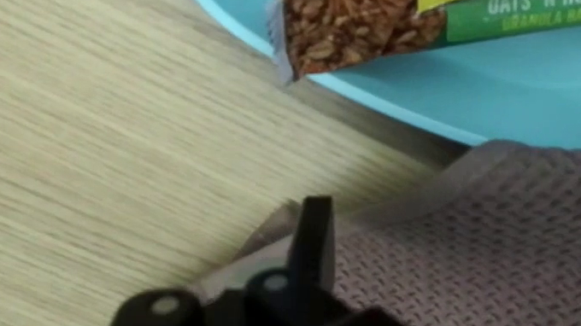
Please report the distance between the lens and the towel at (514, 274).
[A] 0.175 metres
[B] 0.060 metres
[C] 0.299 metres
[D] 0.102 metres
A
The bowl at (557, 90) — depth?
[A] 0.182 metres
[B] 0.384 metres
A
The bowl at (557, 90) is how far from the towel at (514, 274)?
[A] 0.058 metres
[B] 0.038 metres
A
